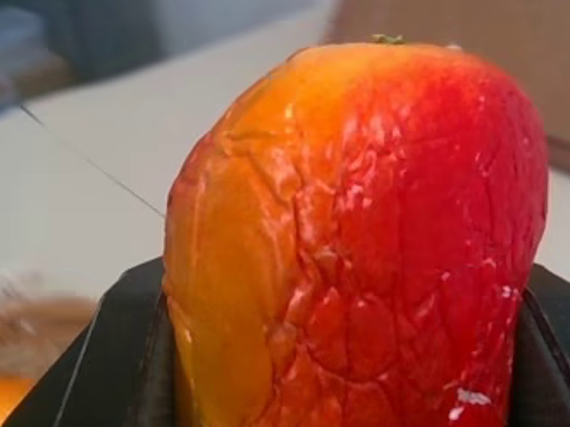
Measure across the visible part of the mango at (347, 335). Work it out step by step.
Real size ≈ 3.4 cm
Opposite edges: (176, 335), (512, 335)
Size in pixels = 512 - 176 = 336 px
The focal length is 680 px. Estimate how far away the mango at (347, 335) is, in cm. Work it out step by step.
Depth = focal length * real size / size in pixels = 680 * 3.4 / 336 = 6.9 cm
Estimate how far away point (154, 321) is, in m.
0.069
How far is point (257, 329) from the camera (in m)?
0.065
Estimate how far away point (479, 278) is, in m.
0.067
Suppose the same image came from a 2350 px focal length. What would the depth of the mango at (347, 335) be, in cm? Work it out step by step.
Depth = focal length * real size / size in pixels = 2350 * 3.4 / 336 = 23.8 cm
